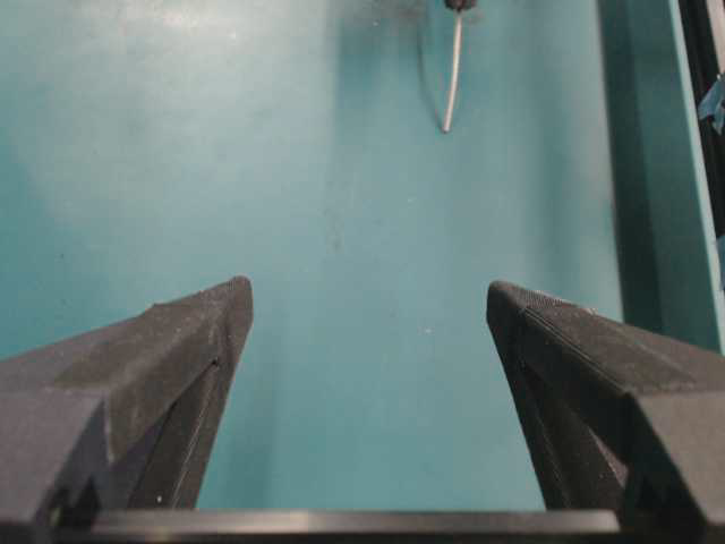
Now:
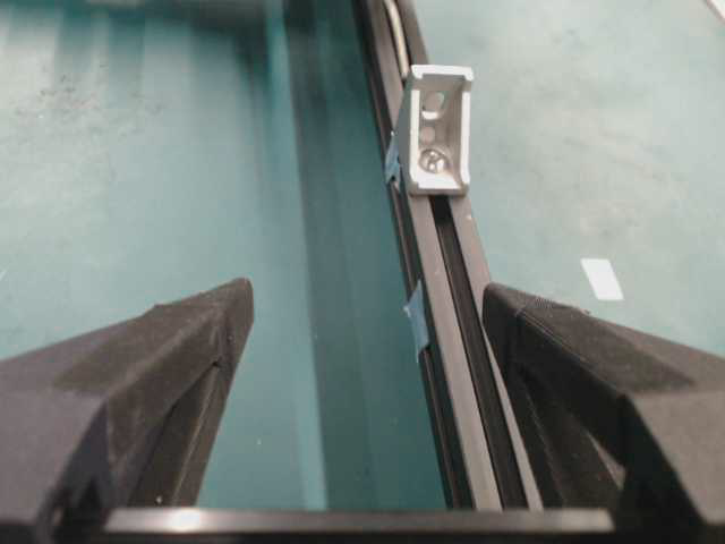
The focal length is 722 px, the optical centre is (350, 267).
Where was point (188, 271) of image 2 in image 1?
[510, 184]
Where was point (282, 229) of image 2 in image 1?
[590, 151]
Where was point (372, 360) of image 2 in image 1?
[668, 282]
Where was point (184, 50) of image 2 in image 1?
out of view
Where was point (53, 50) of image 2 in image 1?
out of view
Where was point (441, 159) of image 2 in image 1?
out of view
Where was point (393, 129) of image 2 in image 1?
[718, 71]
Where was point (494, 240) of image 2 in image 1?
out of view
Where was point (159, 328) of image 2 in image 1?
on the gripper
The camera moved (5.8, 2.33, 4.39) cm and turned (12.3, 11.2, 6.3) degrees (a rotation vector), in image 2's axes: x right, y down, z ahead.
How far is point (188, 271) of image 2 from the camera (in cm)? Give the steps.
Same point in image 1: (510, 184)
Lens distortion: small
Without the rotation = (510, 184) rotated by (-12.3, -11.2, -6.3) degrees = (364, 331)
Parallax in x = 364 − 188 = 176 px
Pixels from centre = 364 − 350 = 14 px
Depth = (focal length × move right − pixels from centre × move ahead) ÷ parallax = (722 × 5.8 − 14 × 4.39) ÷ 176 = (4187.6 − 61.46) ÷ 176 = 4126.14 ÷ 176 = 23.4 cm
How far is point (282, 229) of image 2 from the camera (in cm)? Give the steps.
Same point in image 1: (590, 151)
Lens distortion: small
Without the rotation = (590, 151) rotated by (-12.3, -11.2, -6.3) degrees = (434, 292)
Parallax in x = 434 − 282 = 152 px
Pixels from centre = 434 − 350 = 84 px
Depth = (focal length × move right − pixels from centre × move ahead) ÷ parallax = (722 × 5.8 − 84 × 4.39) ÷ 152 = (4187.6 − 368.76) ÷ 152 = 3818.84 ÷ 152 = 25.1 cm
